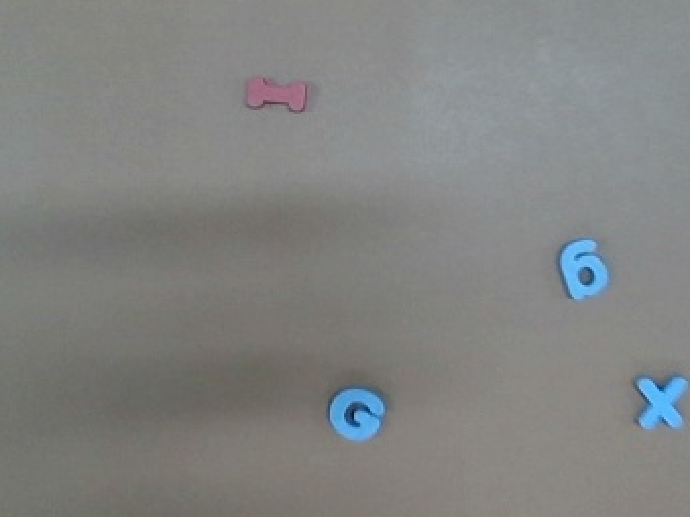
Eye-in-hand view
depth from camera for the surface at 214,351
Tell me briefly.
47.6 centimetres from the camera.
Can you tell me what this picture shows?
Four small letter-shaped pieces, three blue and one pinkish red, lie scattered on a plain grey-brown surface.
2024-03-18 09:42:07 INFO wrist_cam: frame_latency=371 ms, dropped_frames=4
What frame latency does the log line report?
The log line reports a frame latency of 371 ms.
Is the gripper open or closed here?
Can't tell; no gripper is visible.
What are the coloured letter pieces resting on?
They are resting on a plain grey-brown surface.
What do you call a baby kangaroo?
A joey
